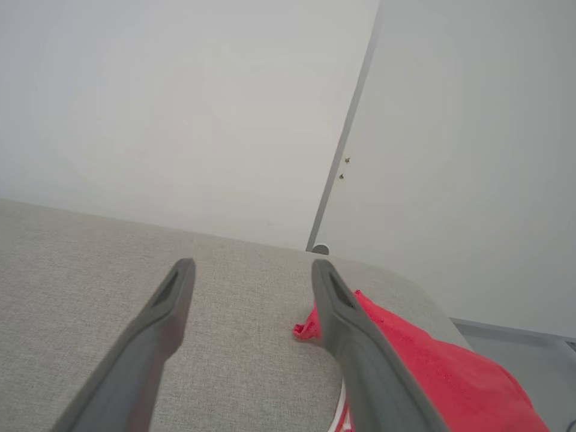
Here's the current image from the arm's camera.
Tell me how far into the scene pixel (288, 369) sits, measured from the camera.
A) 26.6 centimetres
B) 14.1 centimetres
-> A)
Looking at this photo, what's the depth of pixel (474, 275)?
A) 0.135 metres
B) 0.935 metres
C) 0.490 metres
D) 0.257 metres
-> B)
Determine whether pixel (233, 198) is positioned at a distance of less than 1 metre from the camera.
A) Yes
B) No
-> A)
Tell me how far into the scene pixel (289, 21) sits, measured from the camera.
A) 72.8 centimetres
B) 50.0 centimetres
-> B)
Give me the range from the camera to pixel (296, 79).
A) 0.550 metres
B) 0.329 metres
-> A)
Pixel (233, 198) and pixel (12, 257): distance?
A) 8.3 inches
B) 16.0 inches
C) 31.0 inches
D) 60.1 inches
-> B)
